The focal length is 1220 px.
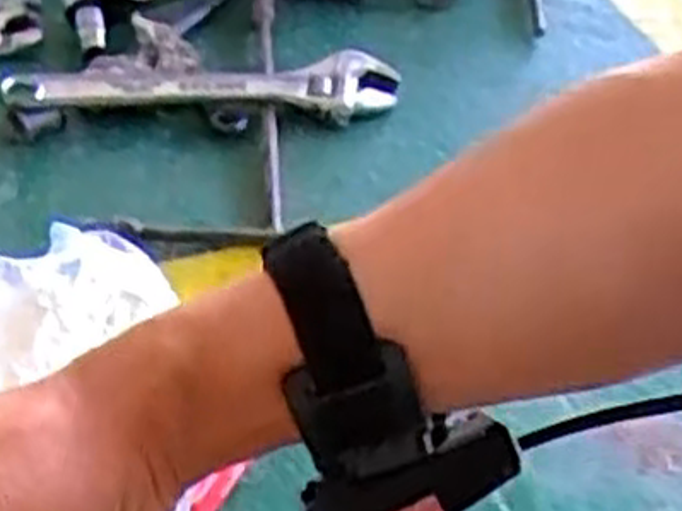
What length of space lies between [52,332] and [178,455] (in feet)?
1.07

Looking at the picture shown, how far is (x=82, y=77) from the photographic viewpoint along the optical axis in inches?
32.91

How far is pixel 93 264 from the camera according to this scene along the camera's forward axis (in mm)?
692

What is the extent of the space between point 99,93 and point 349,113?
0.18 m

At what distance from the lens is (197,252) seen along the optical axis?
2.552 feet

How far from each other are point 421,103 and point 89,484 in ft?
2.07

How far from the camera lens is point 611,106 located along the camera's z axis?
0.36 m

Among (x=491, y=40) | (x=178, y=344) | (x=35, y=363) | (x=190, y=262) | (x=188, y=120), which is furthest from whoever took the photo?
(x=491, y=40)

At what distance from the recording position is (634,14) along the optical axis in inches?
41.55

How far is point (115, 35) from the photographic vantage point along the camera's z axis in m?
0.89

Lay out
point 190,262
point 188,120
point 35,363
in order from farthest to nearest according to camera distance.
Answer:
point 188,120 → point 190,262 → point 35,363

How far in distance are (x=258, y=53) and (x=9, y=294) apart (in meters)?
0.37

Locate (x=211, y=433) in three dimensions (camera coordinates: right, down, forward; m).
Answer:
(-0.037, 0.050, 0.342)

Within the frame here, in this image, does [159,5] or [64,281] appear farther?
[159,5]

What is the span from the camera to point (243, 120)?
0.85m

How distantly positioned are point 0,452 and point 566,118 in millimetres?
184

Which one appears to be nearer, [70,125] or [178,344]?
[178,344]

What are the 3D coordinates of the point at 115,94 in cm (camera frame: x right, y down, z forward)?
(-15.6, -11.1, 83.4)

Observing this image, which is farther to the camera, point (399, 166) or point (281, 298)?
point (399, 166)

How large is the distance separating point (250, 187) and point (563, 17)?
348 mm

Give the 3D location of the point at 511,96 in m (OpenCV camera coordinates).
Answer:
(0.127, -0.119, 0.930)

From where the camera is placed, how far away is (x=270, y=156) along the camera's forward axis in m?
0.83

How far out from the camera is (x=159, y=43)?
888 mm
